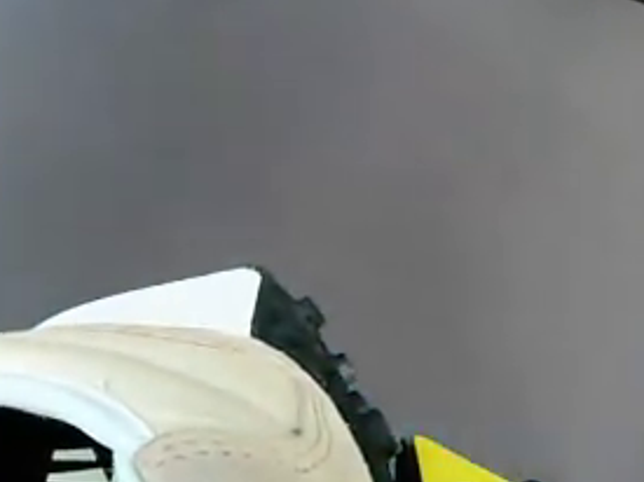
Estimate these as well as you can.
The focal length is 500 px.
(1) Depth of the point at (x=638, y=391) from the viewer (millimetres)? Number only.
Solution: 396
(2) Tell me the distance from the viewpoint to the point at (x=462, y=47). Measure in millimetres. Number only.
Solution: 427
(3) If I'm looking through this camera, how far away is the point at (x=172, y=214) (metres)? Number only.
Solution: 0.380
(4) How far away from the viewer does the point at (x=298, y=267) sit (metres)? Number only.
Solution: 0.383
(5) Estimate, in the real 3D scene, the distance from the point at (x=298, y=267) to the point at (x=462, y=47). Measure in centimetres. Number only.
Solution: 25.4
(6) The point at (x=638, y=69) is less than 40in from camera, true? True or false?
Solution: True.
